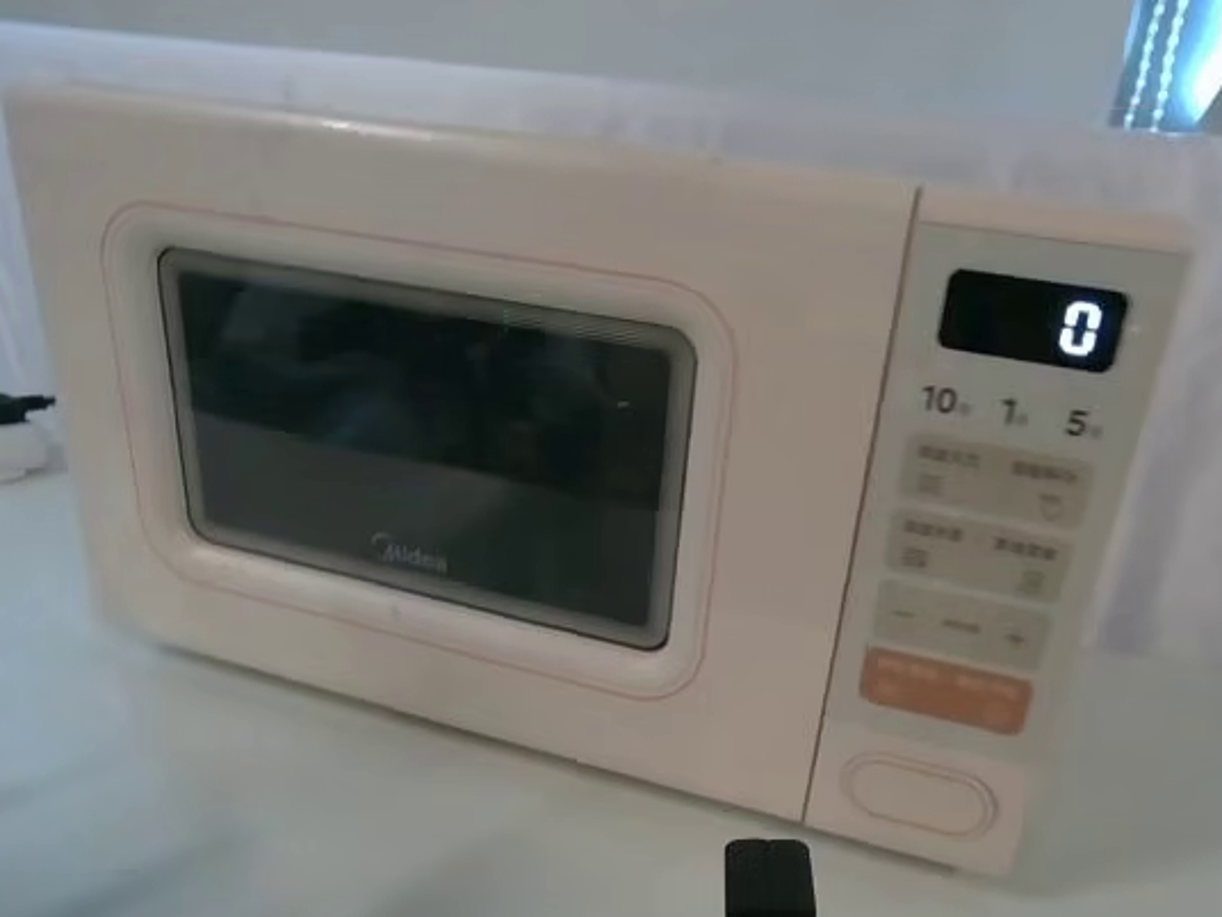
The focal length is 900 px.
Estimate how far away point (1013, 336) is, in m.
0.272
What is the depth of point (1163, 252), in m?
0.255
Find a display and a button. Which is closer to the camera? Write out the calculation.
Display: at (1004, 318), depth: about 27.1 cm
Button: at (908, 792), depth: about 33.9 cm
Comparison: 27.1 < 33.9
Closer: display
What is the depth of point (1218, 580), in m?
0.608
